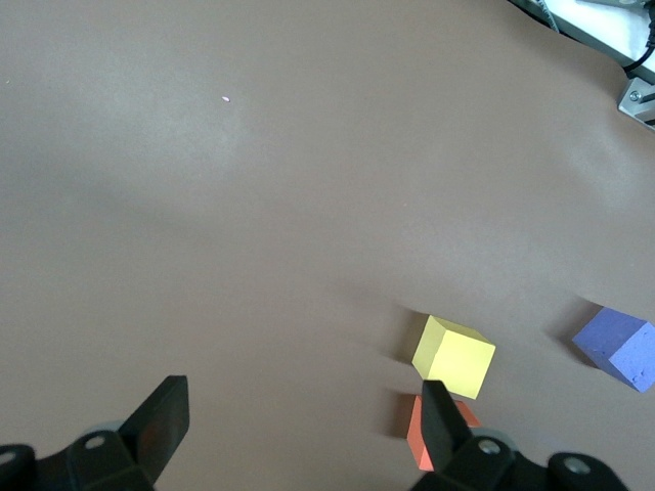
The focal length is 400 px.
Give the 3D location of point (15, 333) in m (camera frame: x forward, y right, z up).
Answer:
(0.455, -0.364, -0.097)

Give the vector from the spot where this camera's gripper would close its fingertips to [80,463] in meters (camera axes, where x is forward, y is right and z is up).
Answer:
(-0.069, -0.050, 0.010)

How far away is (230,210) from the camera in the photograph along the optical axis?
0.453 metres

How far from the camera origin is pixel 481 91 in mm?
452

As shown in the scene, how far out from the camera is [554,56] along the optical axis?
0.452m

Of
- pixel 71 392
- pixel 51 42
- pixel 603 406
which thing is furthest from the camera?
pixel 603 406

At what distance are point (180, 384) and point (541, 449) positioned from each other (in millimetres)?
531

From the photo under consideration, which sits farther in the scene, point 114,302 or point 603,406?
point 603,406

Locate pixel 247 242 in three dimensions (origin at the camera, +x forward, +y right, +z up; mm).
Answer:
(458, -96, 8)

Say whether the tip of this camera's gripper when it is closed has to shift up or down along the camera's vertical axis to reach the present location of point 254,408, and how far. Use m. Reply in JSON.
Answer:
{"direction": "down", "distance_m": 0.130}

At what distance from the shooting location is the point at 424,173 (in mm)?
459

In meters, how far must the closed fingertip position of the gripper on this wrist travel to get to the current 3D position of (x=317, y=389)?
0.334

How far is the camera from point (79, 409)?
0.468 metres

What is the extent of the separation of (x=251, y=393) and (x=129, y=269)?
20.4cm

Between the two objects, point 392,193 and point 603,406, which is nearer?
point 392,193

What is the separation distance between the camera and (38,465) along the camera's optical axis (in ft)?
0.330

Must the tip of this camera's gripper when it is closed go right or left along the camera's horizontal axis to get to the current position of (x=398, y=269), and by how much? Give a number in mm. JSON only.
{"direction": "right", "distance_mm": 91}

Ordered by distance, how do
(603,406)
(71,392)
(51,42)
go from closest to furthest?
(51,42) → (71,392) → (603,406)

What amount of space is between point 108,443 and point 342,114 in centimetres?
40.7

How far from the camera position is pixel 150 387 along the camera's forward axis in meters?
0.470

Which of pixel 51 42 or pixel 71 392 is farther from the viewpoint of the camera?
pixel 71 392

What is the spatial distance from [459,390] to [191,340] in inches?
12.15

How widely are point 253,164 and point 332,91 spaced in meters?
0.120

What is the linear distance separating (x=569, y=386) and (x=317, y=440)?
32.5cm

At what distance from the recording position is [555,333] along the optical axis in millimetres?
490

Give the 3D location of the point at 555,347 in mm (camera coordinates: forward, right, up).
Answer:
(492, 280, -122)

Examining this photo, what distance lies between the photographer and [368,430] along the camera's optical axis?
490mm
